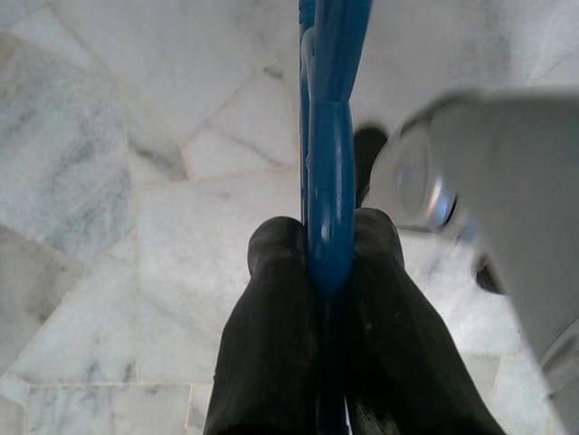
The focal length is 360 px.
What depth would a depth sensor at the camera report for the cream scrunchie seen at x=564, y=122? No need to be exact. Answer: I can't answer that: there isn't a cream scrunchie in the photo.
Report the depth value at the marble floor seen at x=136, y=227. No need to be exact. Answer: 625 mm
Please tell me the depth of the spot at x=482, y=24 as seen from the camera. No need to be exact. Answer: 523 mm
